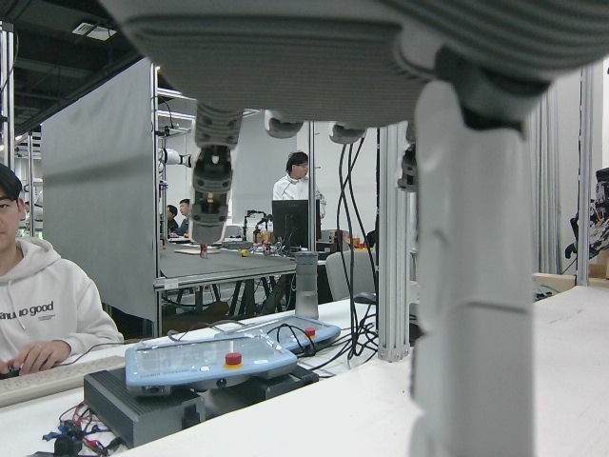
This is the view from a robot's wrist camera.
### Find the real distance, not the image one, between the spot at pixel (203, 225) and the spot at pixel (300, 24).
Straight line: 14.5 centimetres.

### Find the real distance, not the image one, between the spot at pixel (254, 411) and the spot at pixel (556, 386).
Straight line: 50.2 centimetres.

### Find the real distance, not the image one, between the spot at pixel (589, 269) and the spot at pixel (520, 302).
Straight line: 201.8 centimetres.

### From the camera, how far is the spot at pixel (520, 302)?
Estimated at 7.3 centimetres.

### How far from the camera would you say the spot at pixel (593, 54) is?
Roughly 7.5 centimetres.

